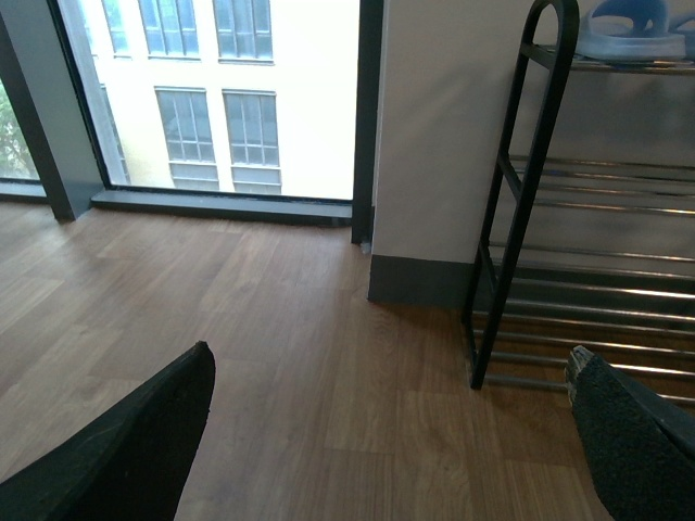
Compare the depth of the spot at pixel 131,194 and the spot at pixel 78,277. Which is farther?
The spot at pixel 131,194

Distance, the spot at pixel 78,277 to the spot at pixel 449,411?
Approximately 0.890 m

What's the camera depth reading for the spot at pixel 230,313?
Approximately 0.908 m

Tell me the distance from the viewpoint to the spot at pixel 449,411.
Approximately 0.698 m

